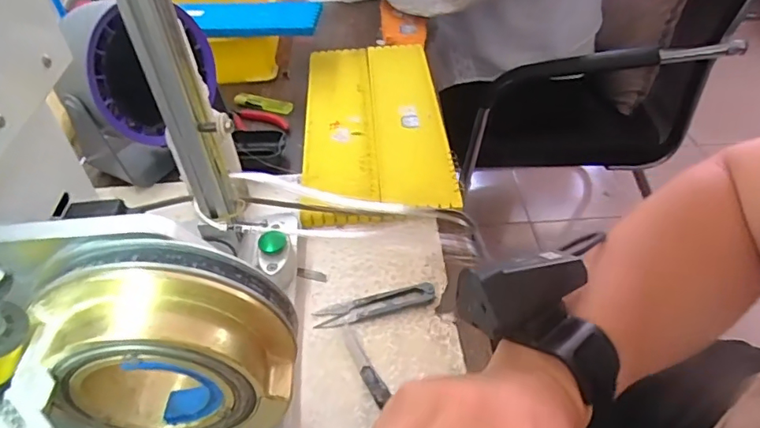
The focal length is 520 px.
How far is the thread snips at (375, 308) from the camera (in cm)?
44.2
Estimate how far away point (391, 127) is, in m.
0.62
